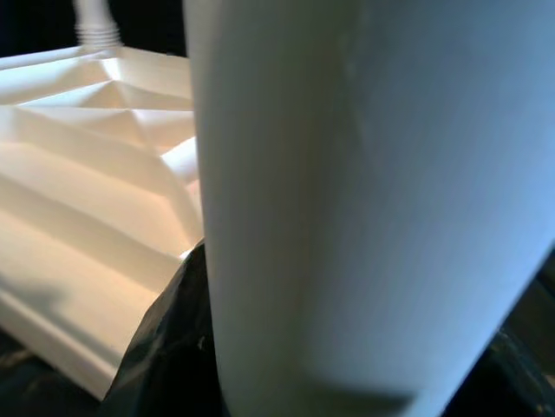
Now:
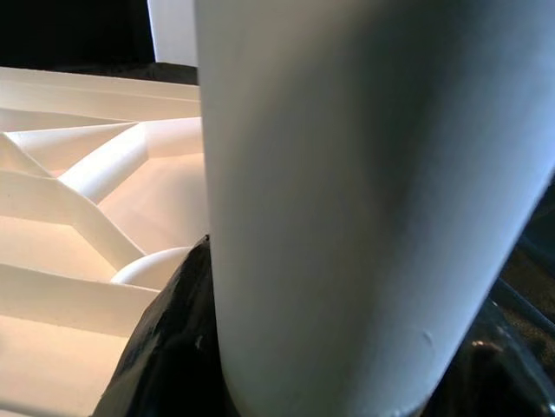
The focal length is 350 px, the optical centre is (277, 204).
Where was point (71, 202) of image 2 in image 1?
[167, 179]
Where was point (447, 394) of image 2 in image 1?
out of view
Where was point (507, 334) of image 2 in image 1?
on the gripper
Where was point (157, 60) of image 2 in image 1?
hidden
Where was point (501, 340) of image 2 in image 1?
on the gripper
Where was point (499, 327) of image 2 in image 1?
on the gripper
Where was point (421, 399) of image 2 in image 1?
out of view
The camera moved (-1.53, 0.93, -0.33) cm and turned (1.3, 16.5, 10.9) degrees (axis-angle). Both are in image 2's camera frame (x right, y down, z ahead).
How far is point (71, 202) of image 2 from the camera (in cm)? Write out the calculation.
Match in image 1: (167, 179)
Lens distortion: small
Corrected for the turn = (167, 179) rotated by (-1.3, -16.5, -10.9) degrees = (40, 219)
Disparity in x = 40 - 71 = -31 px
Pixels from centre = 40 - 277 = -237 px
Depth = (focal length × move right - pixels from centre × move ahead) / disparity = (350 × (-1.53) - (-237) × (-0.33)) / (-31) = (-535.5 - 78.21) / (-31) = -613.71 / (-31) = 19.8 cm
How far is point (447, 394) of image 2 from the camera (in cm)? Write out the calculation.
Match in image 1: out of view, so can't triangulate
Depth by eye ≈ 5.8 cm
